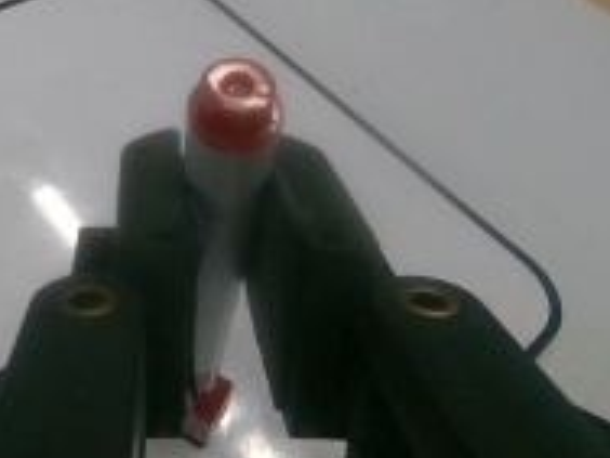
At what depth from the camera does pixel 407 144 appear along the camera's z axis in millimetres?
264

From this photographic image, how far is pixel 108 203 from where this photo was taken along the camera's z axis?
20.5cm

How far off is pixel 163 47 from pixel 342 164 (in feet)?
0.255

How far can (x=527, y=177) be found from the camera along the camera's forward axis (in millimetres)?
274

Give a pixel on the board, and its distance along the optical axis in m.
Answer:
(8, 141), 0.206 m

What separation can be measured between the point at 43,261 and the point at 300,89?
0.387ft

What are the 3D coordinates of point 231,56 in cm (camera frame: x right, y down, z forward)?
(-2.7, -6.4, 25.9)

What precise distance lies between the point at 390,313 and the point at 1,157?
0.164 m

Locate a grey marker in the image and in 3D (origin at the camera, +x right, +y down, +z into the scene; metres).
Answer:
(225, 131), at (-0.010, -0.012, 0.085)

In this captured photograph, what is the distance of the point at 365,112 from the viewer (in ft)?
0.881

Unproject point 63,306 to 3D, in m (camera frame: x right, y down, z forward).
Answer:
(-0.024, 0.008, 0.069)

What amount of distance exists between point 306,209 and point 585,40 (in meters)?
0.294

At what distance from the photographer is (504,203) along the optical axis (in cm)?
26.2

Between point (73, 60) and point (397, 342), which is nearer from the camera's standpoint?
point (397, 342)

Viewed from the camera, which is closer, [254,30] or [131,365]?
[131,365]

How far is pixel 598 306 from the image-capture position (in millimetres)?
247

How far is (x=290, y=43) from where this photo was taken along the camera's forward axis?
0.279m

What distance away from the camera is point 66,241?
0.633ft

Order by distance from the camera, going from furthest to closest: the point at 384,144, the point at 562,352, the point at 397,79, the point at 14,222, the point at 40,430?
the point at 397,79 > the point at 384,144 > the point at 562,352 > the point at 14,222 > the point at 40,430
